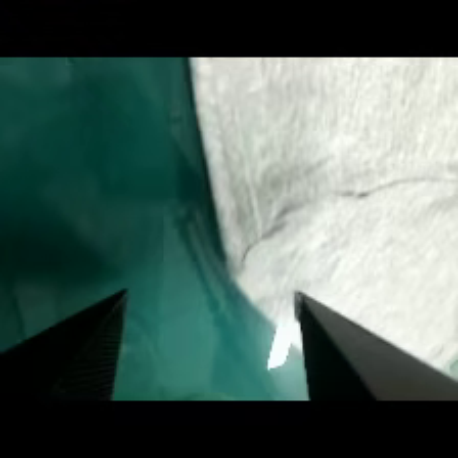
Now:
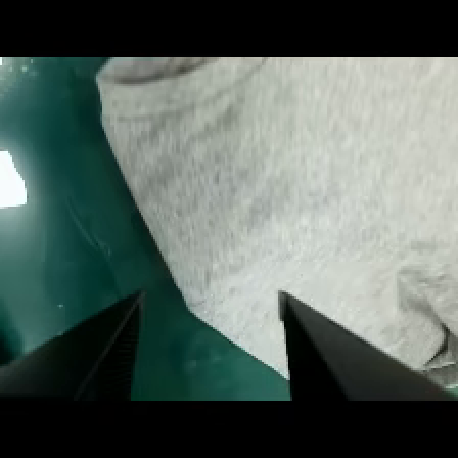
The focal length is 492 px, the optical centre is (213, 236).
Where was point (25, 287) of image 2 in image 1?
out of view
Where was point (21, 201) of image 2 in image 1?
out of view
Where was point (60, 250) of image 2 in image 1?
out of view
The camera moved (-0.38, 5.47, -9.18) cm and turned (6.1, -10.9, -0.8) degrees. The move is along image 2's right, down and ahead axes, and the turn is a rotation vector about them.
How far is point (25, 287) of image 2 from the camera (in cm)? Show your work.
Match in image 1: out of view, so can't triangulate
Depth ≈ 23.7 cm
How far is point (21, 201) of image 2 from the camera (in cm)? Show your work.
Match in image 1: out of view, so can't triangulate
Depth ≈ 22.0 cm
